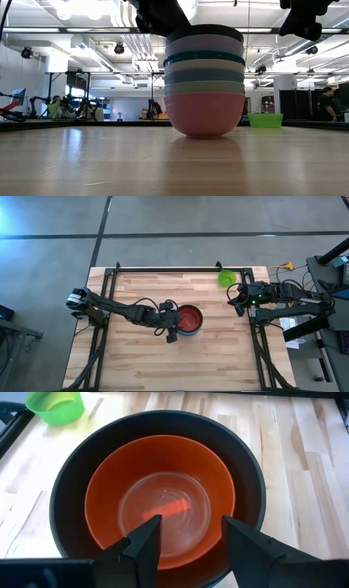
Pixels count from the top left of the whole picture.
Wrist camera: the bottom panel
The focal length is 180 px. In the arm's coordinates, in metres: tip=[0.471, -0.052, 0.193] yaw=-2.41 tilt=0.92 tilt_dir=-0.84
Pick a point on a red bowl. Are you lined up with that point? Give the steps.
Red bowl: at (159, 495)
Spot straight below the gripper: (188, 546)
Error right in the picture ≈ -0.027 m
Error up in the picture ≈ 0.049 m
Picture right, in the arm's axes = (cos(yaw), sin(yaw)) = (cos(-2.41), sin(-2.41)) = (-0.744, -0.668)
Picture up, in the arm's axes = (-sin(yaw), cos(yaw)) = (0.668, -0.744)
Move = error right × picture right + error up × picture up = -0.027 × (-0.744, -0.668) + 0.049 × (0.668, -0.744) = (0.053, -0.018) m
Target = tip + move = (0.471, -0.052) + (0.053, -0.018) = (0.524, -0.070) m
Length of the move = √(0.053² + (-0.018)²) = 0.056 m
Lined up (within 0.02 m)? 0.056 ≥ 0.02, so no
